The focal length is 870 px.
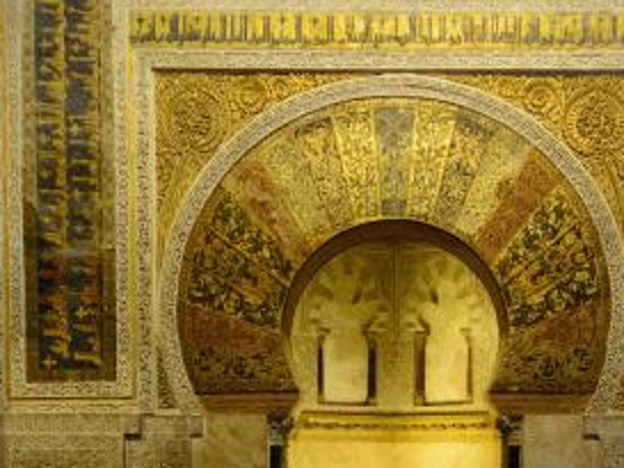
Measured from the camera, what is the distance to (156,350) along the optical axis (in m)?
4.66

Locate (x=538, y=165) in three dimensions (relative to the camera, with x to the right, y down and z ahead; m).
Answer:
(1.19, -0.36, 4.42)

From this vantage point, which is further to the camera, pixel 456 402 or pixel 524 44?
pixel 456 402

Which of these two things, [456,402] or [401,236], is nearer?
[401,236]

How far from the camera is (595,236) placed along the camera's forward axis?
14.4 feet

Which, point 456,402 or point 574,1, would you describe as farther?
point 456,402

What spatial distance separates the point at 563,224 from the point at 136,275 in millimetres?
2244

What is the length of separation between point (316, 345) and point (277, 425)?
2.09 meters

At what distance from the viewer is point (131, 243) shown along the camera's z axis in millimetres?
4702

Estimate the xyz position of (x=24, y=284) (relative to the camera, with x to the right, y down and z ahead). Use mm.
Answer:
(-1471, 261, 4754)

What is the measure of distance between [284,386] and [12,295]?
1.49 m

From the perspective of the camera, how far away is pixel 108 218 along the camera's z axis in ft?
15.5

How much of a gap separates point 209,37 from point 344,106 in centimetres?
78

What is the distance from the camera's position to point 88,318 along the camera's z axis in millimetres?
4724

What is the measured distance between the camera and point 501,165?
4.45 metres

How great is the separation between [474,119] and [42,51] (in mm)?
2276

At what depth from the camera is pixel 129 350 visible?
15.4 ft

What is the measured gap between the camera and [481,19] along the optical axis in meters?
4.45

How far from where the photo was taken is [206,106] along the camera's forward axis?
4.65 meters

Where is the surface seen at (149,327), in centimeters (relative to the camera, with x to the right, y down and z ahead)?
(-82, 49, 468)

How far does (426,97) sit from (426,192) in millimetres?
502
